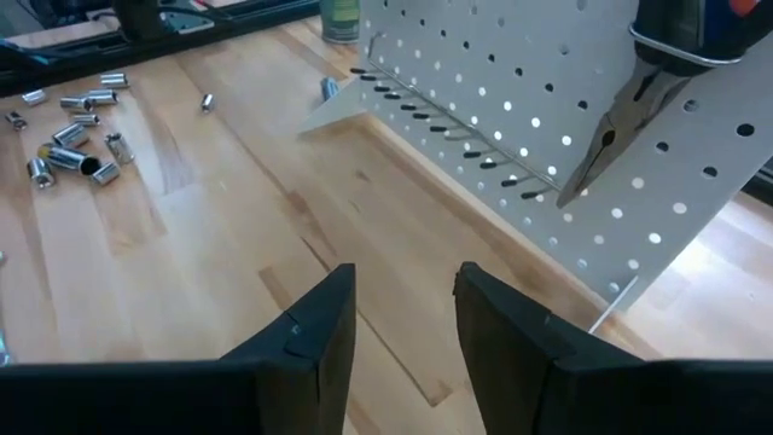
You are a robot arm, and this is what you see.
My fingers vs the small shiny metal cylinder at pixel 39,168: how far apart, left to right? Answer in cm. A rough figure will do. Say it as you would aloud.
left: thirty-three centimetres
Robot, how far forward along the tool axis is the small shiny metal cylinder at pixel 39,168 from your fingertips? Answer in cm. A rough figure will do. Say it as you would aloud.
twenty-six centimetres
